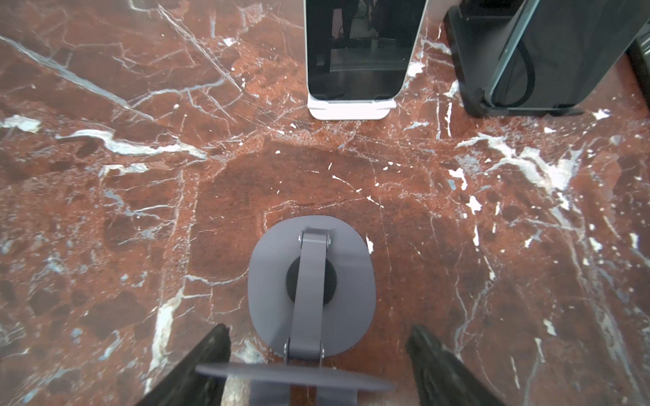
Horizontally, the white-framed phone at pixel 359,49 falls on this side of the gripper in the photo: right
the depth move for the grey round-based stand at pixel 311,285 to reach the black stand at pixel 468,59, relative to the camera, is farther
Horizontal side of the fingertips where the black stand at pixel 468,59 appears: right
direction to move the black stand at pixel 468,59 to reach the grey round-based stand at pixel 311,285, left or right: left
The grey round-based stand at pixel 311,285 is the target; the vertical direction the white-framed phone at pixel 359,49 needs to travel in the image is down.
